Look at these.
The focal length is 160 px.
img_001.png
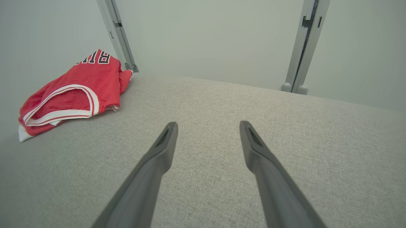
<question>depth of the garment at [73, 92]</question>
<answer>roughly 14.0 inches</answer>
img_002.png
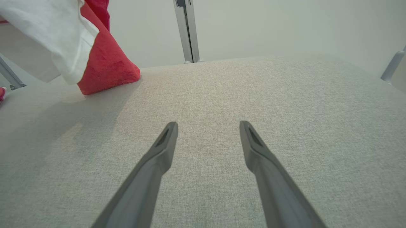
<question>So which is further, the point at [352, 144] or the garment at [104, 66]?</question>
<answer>the garment at [104, 66]</answer>
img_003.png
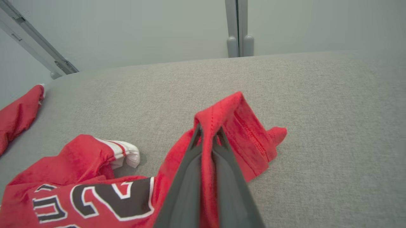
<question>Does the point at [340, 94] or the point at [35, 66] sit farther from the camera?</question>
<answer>the point at [35, 66]</answer>
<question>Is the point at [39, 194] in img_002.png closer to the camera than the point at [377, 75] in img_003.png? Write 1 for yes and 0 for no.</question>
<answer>1</answer>
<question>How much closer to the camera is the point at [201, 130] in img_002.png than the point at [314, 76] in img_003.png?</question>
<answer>1.4 inches</answer>
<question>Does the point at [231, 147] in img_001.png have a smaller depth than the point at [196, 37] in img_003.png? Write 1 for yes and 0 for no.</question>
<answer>1</answer>
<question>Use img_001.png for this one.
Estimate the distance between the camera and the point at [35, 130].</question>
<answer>roughly 12.8 inches</answer>
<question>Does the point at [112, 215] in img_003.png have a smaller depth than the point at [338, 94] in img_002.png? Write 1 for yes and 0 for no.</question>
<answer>1</answer>
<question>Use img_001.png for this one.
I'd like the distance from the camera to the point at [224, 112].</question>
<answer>roughly 12.7 inches</answer>
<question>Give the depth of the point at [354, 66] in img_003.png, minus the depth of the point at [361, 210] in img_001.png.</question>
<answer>3.6 inches</answer>
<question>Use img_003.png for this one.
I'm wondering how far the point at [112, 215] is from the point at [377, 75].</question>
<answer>roughly 15.5 inches</answer>
